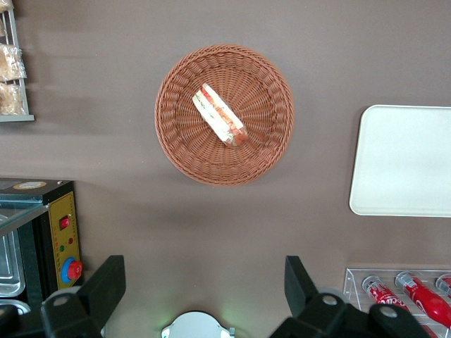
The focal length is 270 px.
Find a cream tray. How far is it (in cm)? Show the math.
Location: (404, 162)
Opposite edges: (399, 215), (402, 105)
Apparent size = √((402 - 399)² + (215 - 105)²) = 110 px
Real size ≈ 26.8 cm
Distance from the camera = focal length · real size / apparent size = 270 · 26.8 / 110 = 65.8 cm
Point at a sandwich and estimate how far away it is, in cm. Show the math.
Location: (220, 116)
Opposite edges: (198, 91), (240, 142)
Apparent size = √((240 - 198)² + (142 - 91)²) = 66 px
Real size ≈ 14.1 cm
Distance from the camera = focal length · real size / apparent size = 270 · 14.1 / 66 = 57.7 cm
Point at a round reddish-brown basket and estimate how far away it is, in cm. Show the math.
Location: (177, 155)
Opposite edges: (224, 44), (224, 185)
Apparent size = 185 - 44 = 141 px
Real size ≈ 29.0 cm
Distance from the camera = focal length · real size / apparent size = 270 · 29.0 / 141 = 55.5 cm
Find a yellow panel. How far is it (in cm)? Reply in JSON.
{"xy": [60, 225], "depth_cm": 60.7}
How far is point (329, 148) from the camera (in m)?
0.642
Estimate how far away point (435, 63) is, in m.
0.598
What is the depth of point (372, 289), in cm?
69.4
